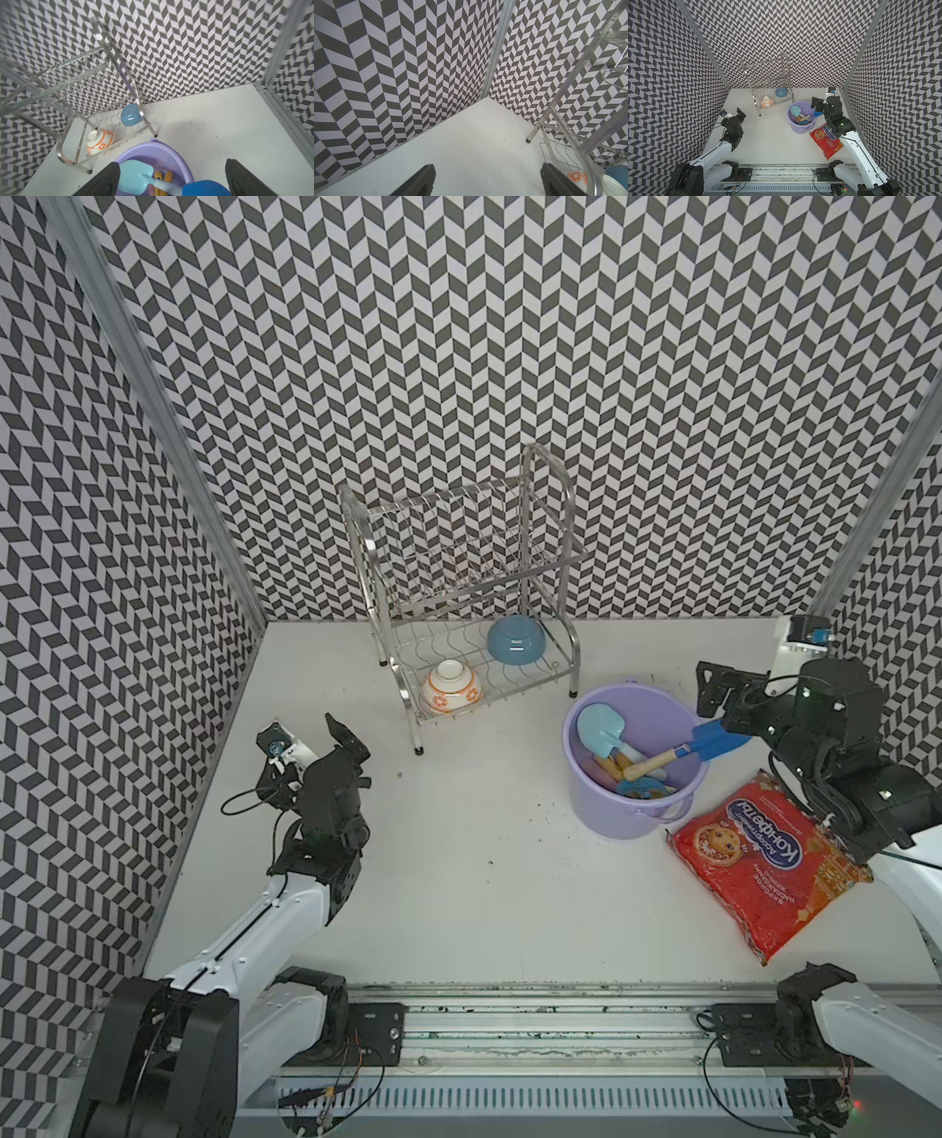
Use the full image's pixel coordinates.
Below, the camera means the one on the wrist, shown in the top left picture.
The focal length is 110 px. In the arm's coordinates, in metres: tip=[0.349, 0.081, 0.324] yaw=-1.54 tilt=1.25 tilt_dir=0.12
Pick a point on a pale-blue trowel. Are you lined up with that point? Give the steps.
Pale-blue trowel: pixel (133, 177)
Spot straight below the gripper: (187, 190)
Error right in the picture ~ -0.144 m
Error up in the picture ~ 0.037 m
Picture right, in the arm's axes = (cos(yaw), sin(yaw)) = (cos(-1.54), sin(-1.54)) = (0.031, -1.000)
Picture up, in the arm's axes = (-sin(yaw), cos(yaw)) = (1.000, 0.031)
Move = error right * picture right + error up * picture up = -0.144 * (0.031, -1.000) + 0.037 * (1.000, 0.031) = (0.033, 0.145) m
New position = tip + move = (0.349, 0.081) + (0.033, 0.145) = (0.382, 0.226) m
Distance to move = sqrt(0.033**2 + 0.145**2) = 0.149 m
Lined up (within 0.02 m)? 0.149 >= 0.02, so no
